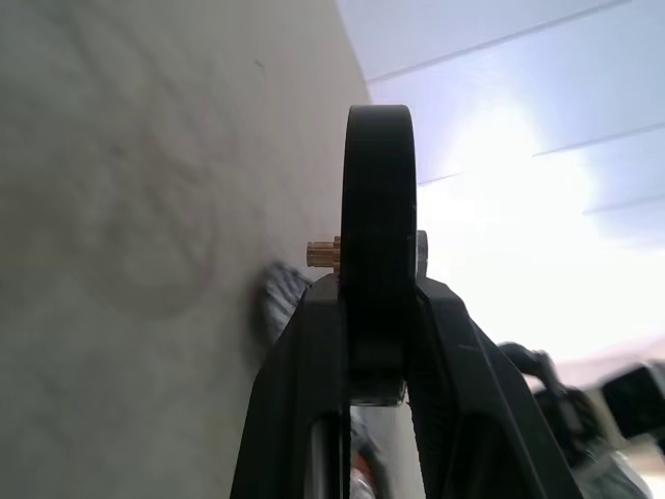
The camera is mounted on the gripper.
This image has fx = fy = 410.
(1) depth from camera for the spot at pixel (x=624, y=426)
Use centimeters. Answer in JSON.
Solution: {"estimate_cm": 25.8}
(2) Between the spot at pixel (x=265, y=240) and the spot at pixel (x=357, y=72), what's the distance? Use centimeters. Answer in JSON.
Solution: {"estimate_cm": 61.7}
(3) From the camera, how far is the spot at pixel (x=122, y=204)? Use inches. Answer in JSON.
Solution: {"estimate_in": 5.2}
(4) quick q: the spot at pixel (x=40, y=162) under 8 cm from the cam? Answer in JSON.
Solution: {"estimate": false}
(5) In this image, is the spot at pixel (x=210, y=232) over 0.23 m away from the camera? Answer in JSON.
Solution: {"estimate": false}
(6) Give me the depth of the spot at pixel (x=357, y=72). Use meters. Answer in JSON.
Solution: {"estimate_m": 0.745}
